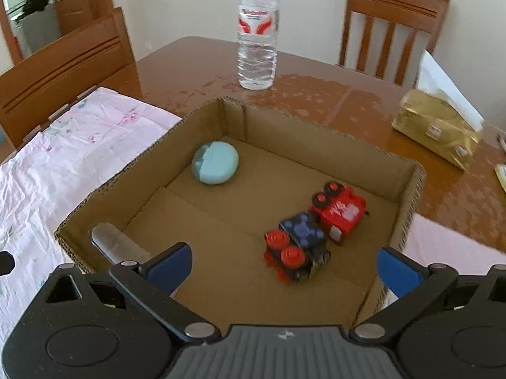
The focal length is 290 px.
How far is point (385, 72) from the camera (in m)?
1.054
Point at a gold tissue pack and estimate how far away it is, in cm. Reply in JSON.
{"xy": [437, 131], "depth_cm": 36.2}
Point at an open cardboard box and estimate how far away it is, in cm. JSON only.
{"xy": [234, 108], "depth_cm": 33.2}
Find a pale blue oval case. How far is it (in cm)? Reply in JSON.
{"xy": [215, 162], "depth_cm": 30.6}
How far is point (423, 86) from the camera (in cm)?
37.6
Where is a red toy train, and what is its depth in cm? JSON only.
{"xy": [340, 210], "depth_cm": 26.1}
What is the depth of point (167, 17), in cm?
143.3
